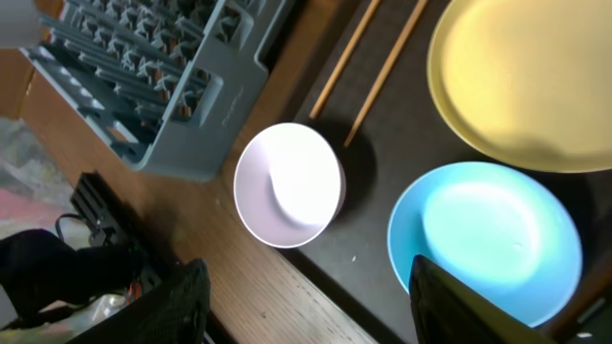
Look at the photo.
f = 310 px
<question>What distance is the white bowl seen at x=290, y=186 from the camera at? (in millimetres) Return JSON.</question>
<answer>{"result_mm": 342}</answer>
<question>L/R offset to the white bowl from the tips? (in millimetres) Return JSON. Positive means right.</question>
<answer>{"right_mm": -16}</answer>
